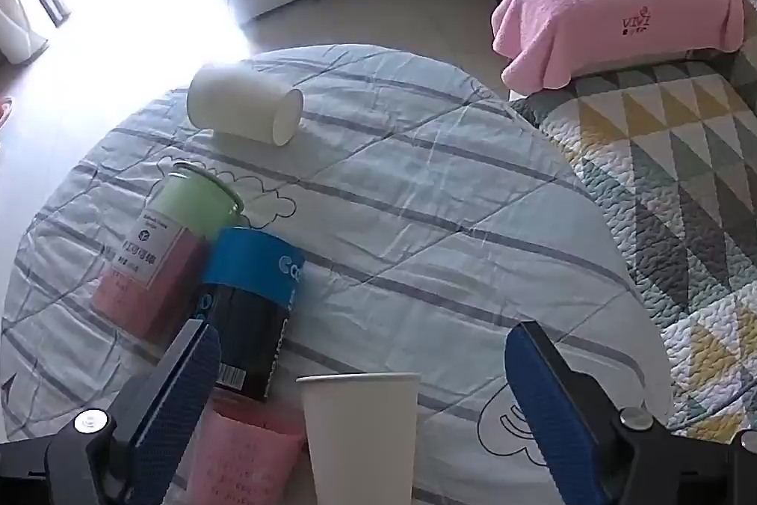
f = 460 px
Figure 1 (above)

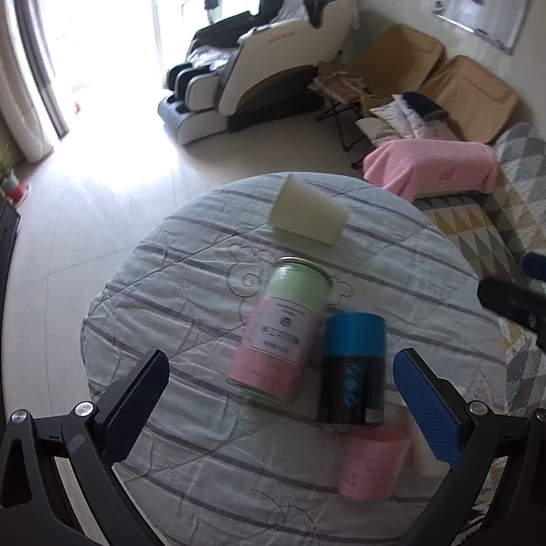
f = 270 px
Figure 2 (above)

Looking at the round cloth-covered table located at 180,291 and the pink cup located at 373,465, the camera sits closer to the pink cup.
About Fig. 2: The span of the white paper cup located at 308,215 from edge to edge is 6.0 cm.
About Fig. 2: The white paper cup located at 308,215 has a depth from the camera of 31.3 cm.
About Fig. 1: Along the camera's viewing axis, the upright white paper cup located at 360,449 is 22.3 cm out.
